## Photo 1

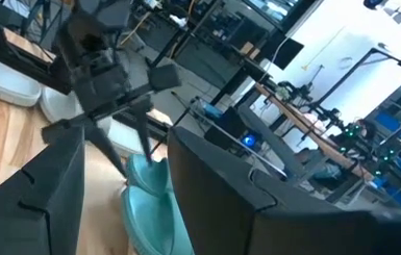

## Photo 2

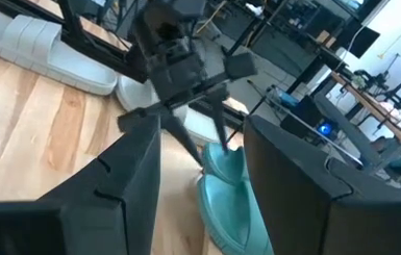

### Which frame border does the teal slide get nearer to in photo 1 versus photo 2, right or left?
left

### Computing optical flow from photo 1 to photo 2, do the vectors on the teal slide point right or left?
right

